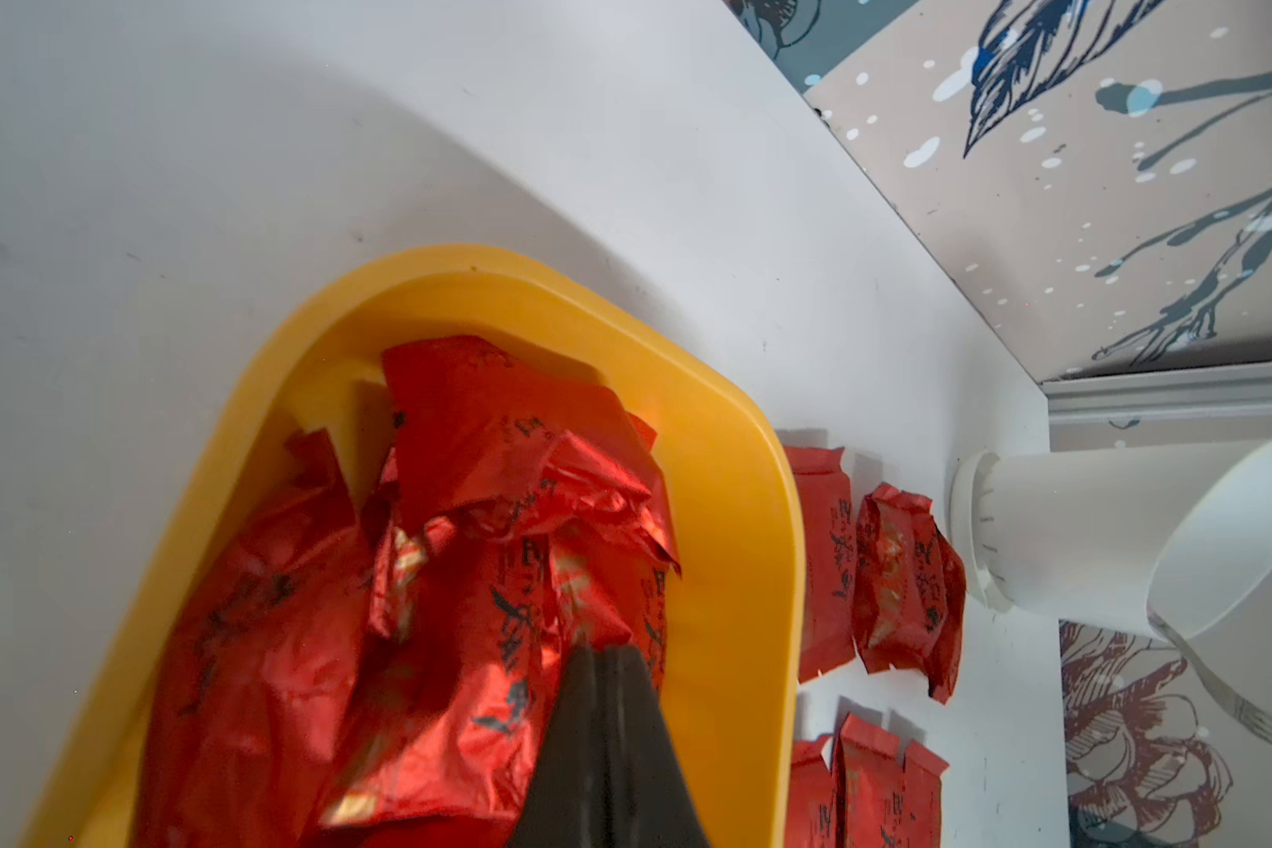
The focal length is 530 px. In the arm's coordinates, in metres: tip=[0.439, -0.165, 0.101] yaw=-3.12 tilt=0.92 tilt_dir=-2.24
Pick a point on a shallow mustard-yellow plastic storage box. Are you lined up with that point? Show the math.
Shallow mustard-yellow plastic storage box: at (711, 705)
Going straight down, the gripper lands at: (485, 615)
Gap right in the image ≈ 0.084 m
Gap up in the image ≈ -0.039 m
Image right, in the arm's axes = (cos(yaw), sin(yaw)) = (cos(-3.12), sin(-3.12)) = (-1.000, -0.022)
Image up, in the arm's axes = (-sin(yaw), cos(yaw)) = (0.022, -1.000)
Move = gap right · image right + gap up · image up = 0.084 · (-1.000, -0.022) + (-0.039) · (0.022, -1.000) = (-0.085, 0.037) m
New position = tip + move = (0.439, -0.165) + (-0.085, 0.037) = (0.354, -0.128) m
Length of the move = √((-0.085)² + 0.037²) = 0.093 m
Lined up (within 0.02 m)? 0.093 ≥ 0.02, so no
